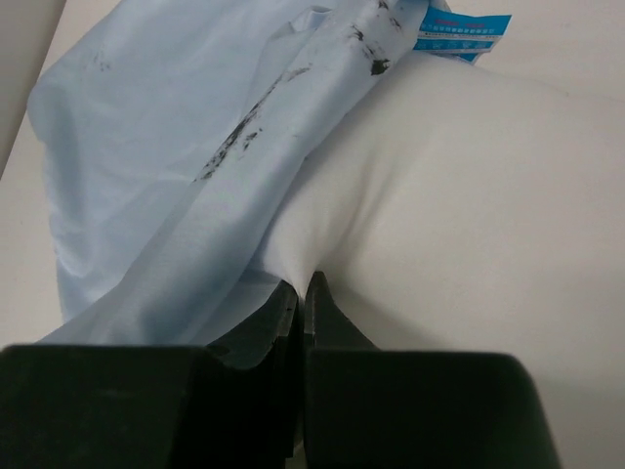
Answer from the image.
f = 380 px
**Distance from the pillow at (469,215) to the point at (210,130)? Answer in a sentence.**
The actual distance between the point at (210,130) and the pillow at (469,215) is close to 28.0 centimetres.

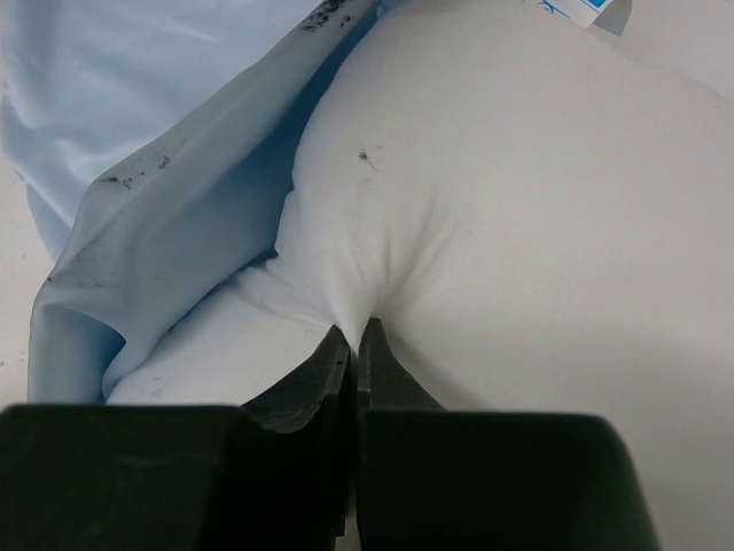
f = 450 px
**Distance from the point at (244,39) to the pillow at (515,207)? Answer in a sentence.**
The actual distance between the pillow at (515,207) and the point at (244,39) is close to 27.3 centimetres.

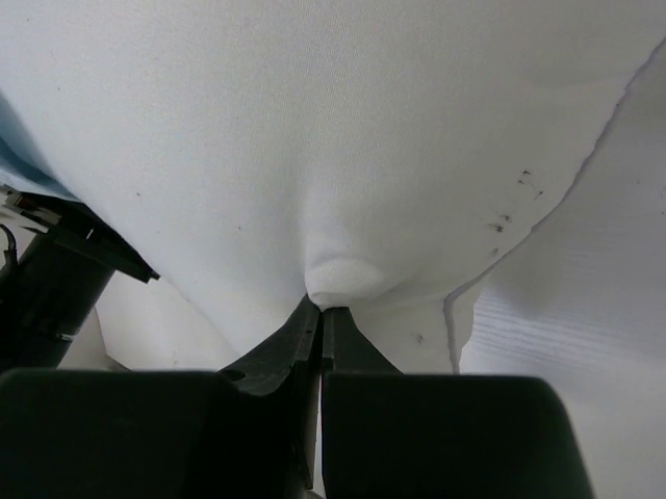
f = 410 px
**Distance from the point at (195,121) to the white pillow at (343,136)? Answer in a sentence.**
The actual distance between the white pillow at (343,136) and the point at (195,121) is close to 5.4 centimetres.

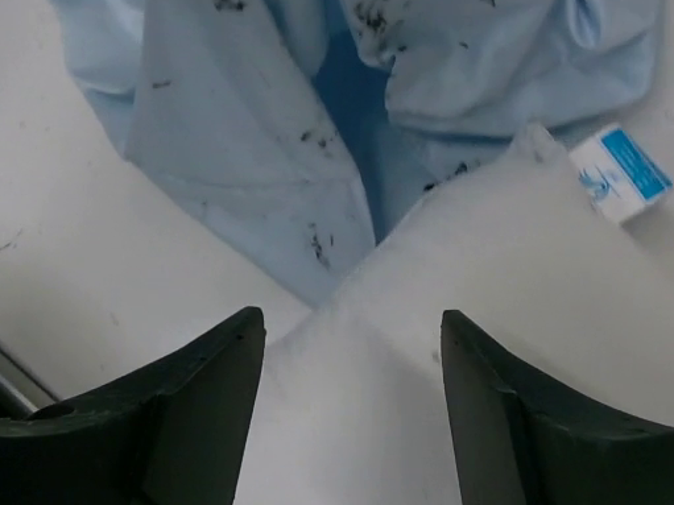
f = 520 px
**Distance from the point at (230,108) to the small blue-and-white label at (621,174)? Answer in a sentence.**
The actual distance between the small blue-and-white label at (621,174) and the point at (230,108) is close to 22.0 centimetres.

